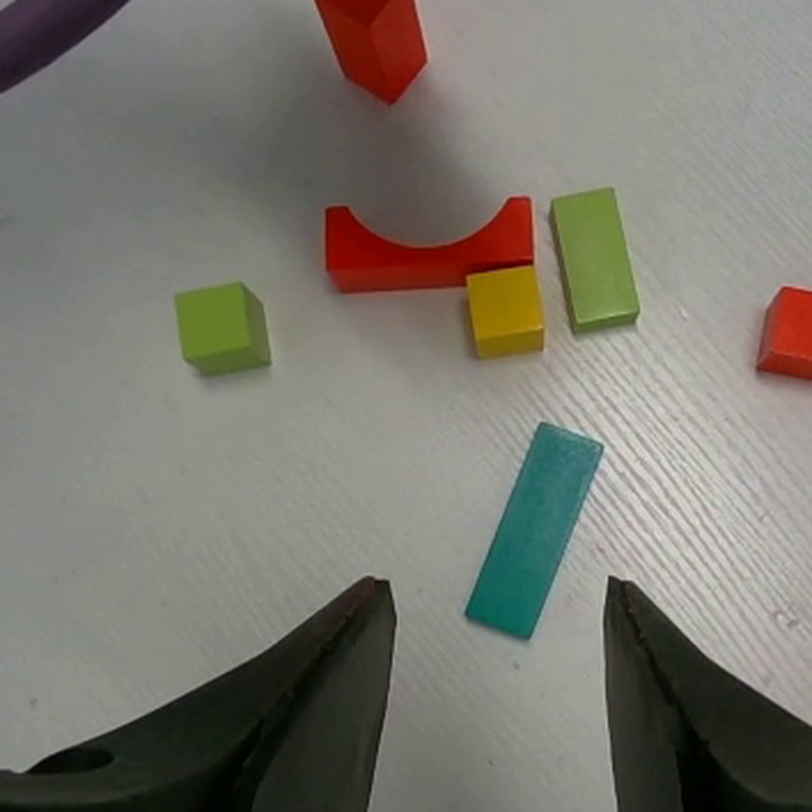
If a scanner read the photo column by column starting from the right, which would it reach first: the yellow cube near (x=505, y=310) or the lime-green cube near (x=221, y=317)?
=> the yellow cube
Suppose the image were accidentally flipped left-to-right. On which side of centre would the lime-green cube near (x=221, y=317) then be, left or right?
=> right
